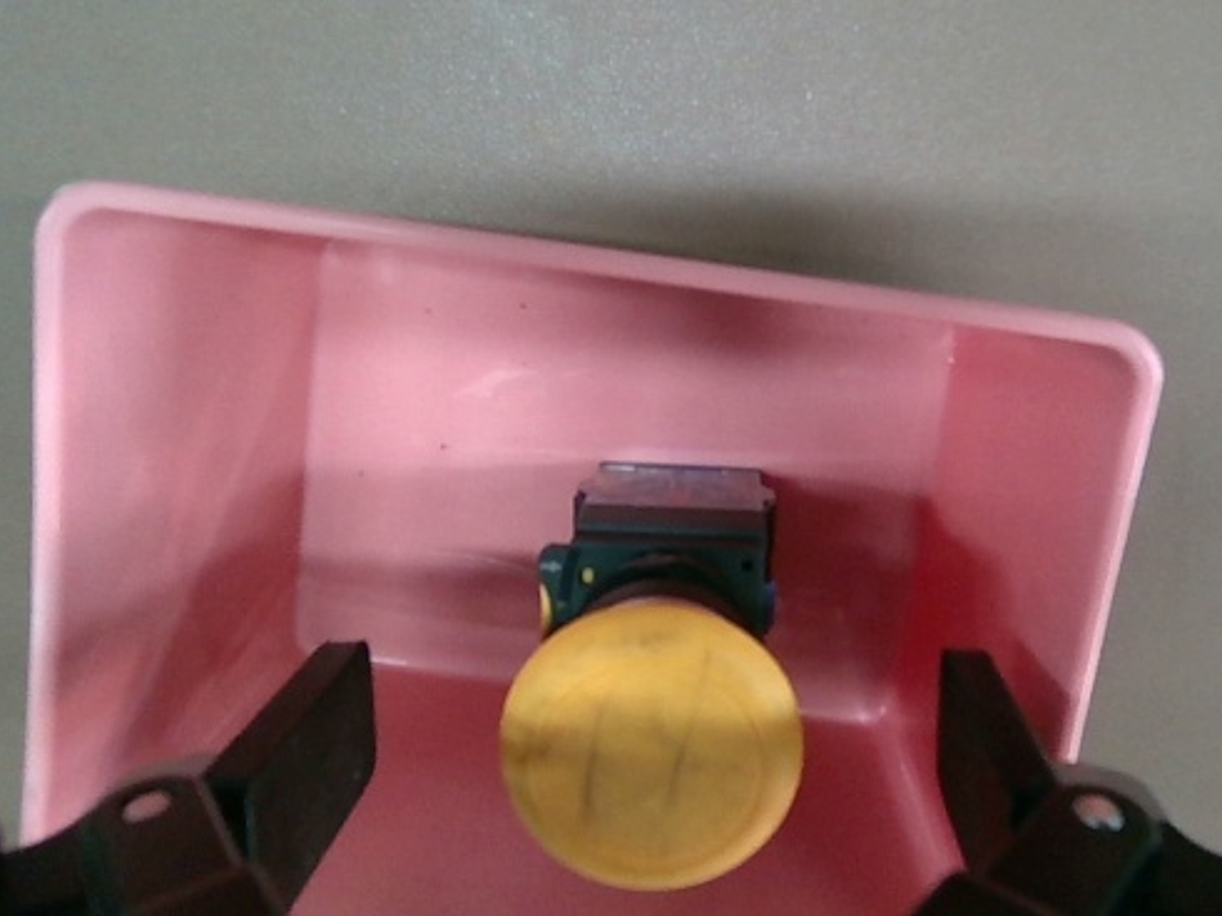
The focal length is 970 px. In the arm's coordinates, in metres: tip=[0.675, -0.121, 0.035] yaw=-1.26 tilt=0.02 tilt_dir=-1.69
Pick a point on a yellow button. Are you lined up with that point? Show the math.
Yellow button: at (653, 735)
Spot straight below the gripper: (664, 673)
Gap right in the picture ≈ 0.000 m
Gap up in the picture ≈ 0.014 m (measured parallel to the ground, though from here the point appears below the landing spot)
Picture right, in the arm's axes = (cos(yaw), sin(yaw)) = (cos(-1.26), sin(-1.26)) = (0.306, -0.952)
Picture up, in the arm's axes = (-sin(yaw), cos(yaw)) = (0.952, 0.306)
Move = gap right × picture right + gap up × picture up = 0.000 × (0.306, -0.952) + 0.014 × (0.952, 0.306) = (0.013, 0.004) m
Target = tip + move = (0.675, -0.121) + (0.013, 0.004) = (0.688, -0.117) m
Length of the move = √(0.013² + 0.004²) = 0.014 m
Lined up (within 0.02 m)? 0.014 < 0.02, so yes
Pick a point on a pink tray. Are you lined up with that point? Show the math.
Pink tray: at (319, 424)
Spot straight below the gripper: (664, 673)
Gap right in the picture ≈ -0.070 m
Gap up in the picture ≈ 0.036 m
Picture right, in the arm's axes = (cos(yaw), sin(yaw)) = (cos(-1.26), sin(-1.26)) = (0.306, -0.952)
Picture up, in the arm's axes = (-sin(yaw), cos(yaw)) = (0.952, 0.306)
Move = gap right × picture right + gap up × picture up = -0.070 × (0.306, -0.952) + 0.036 × (0.952, 0.306) = (0.013, 0.078) m
Target = tip + move = (0.675, -0.121) + (0.013, 0.078) = (0.688, -0.043) m
Length of the move = √(0.013² + 0.078²) = 0.079 m
Lined up (within 0.02 m)? 0.079 ≥ 0.02, so no
